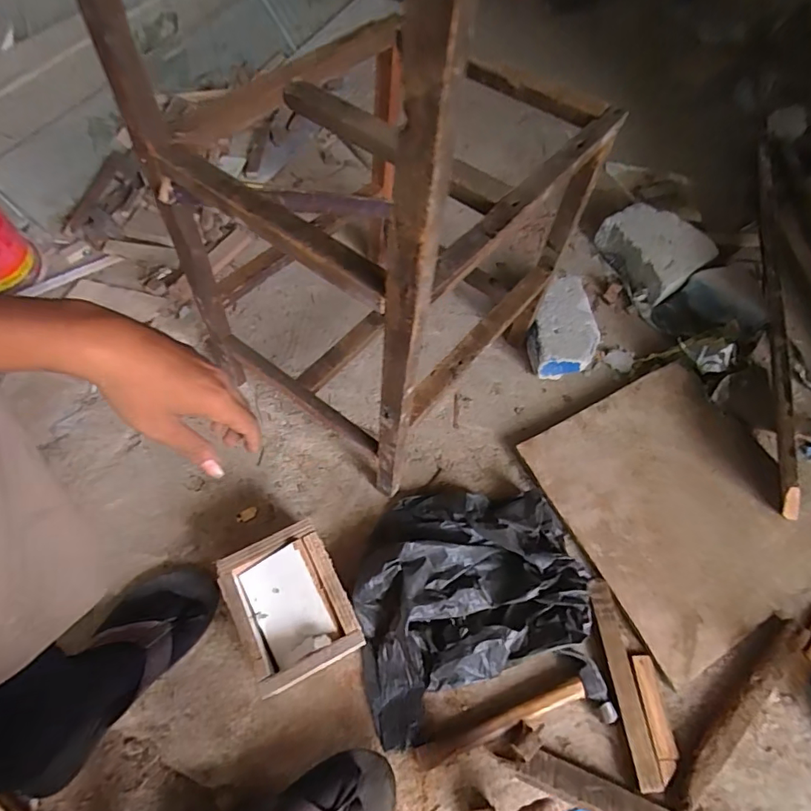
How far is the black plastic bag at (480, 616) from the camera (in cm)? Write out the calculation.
Endpoints: (413, 493), (413, 747)
Actual size ≈ 33.9 cm
Size in the image = 747 − 493 = 254 px
Focal length ≈ 480 px
Depth = focal length × actual size / size in the image = 480 × 33.9 / 254 = 64.1 cm
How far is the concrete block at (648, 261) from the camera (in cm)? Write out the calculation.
Endpoints: (618, 211), (681, 287)
Actual size ≈ 20.4 cm
Size in the image = √((681 − 618)² + (287 − 211)²) = 99 px
Depth = focal length × actual size / size in the image = 480 × 20.4 / 99 = 98.9 cm
